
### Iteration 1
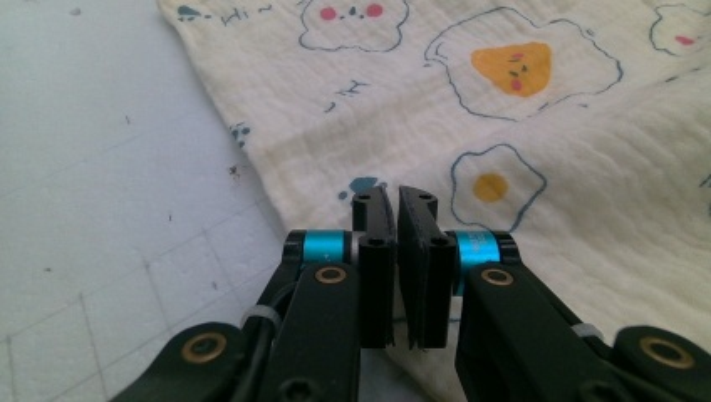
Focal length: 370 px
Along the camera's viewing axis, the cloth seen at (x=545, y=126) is 12.8 cm out.
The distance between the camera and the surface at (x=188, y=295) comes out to 11.1 cm.

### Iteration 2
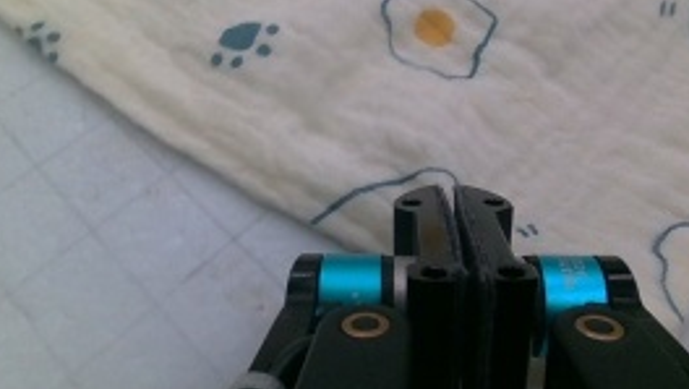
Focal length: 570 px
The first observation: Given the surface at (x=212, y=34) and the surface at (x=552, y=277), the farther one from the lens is the surface at (x=212, y=34).
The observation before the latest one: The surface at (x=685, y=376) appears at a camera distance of 4.8 cm.
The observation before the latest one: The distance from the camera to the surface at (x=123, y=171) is 13.8 cm.
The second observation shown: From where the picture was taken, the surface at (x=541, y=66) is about 14.1 cm away.
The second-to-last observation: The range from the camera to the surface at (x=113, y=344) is 10.3 cm.
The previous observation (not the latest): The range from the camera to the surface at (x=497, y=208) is 10.5 cm.
